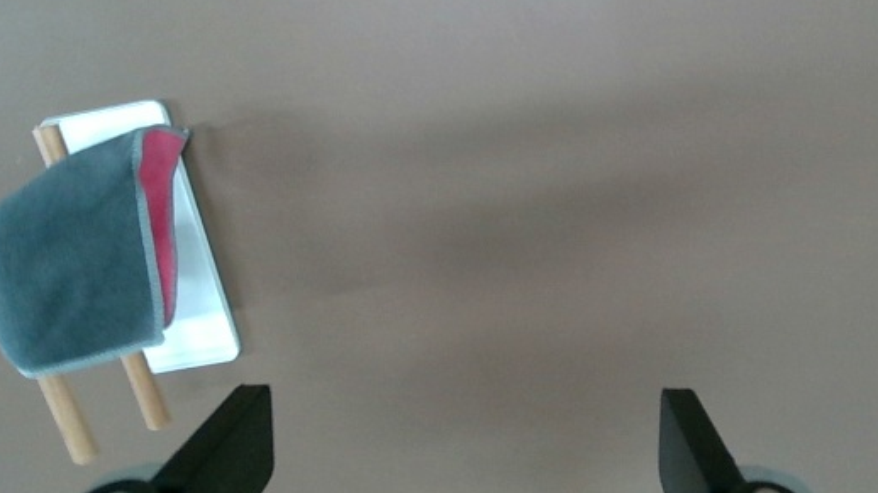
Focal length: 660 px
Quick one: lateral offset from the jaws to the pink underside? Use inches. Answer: left by 9.9
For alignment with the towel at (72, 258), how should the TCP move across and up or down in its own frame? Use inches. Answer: left by 11.3 and down by 1.3
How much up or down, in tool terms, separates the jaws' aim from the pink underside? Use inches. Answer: up by 1.4
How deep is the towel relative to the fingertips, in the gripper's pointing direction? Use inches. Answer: 10.7
